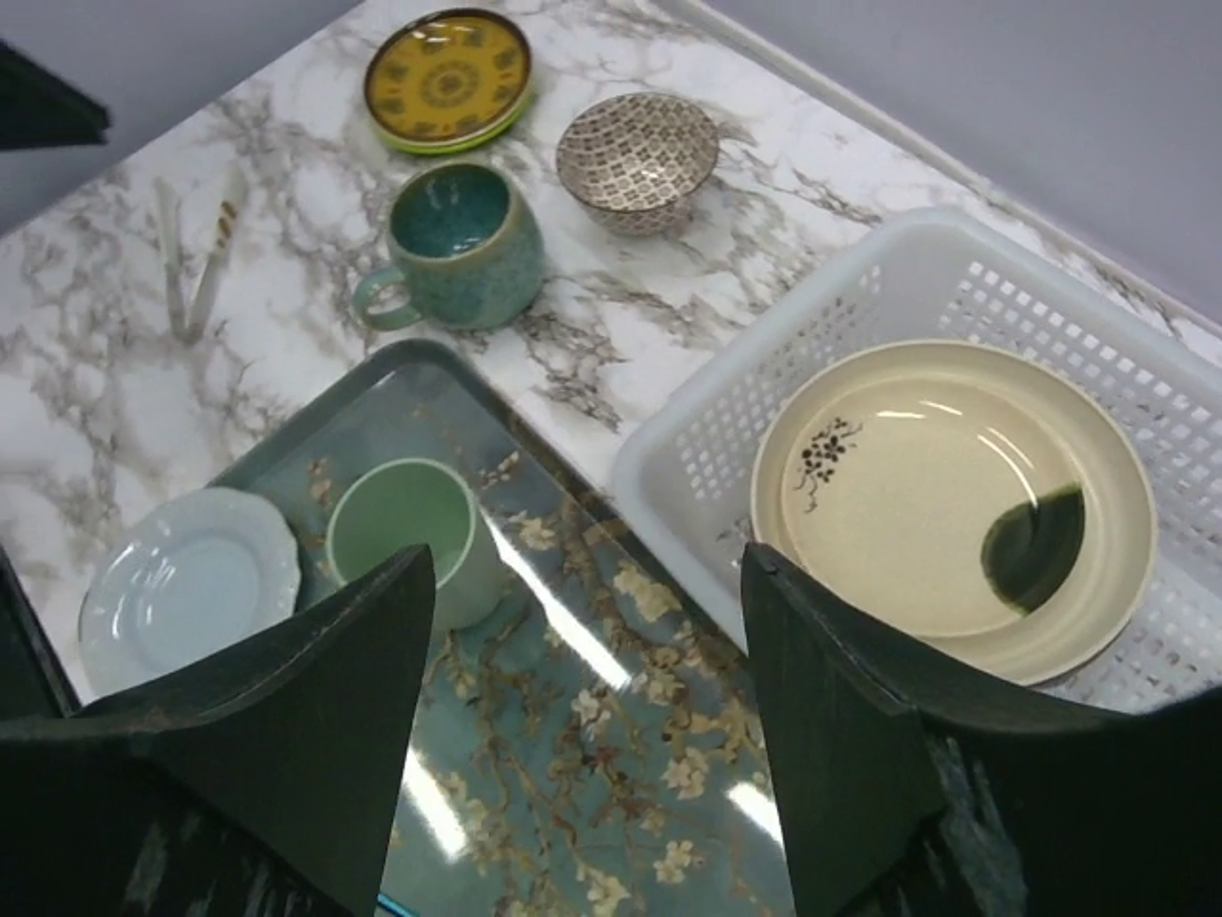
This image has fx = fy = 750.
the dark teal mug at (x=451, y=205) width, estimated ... 10.3 centimetres
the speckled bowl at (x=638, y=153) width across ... 10.4 centimetres
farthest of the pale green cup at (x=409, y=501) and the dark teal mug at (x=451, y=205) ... the dark teal mug
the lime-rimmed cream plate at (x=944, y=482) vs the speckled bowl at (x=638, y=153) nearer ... the lime-rimmed cream plate
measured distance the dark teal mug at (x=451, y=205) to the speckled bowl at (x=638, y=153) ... 15.2 centimetres
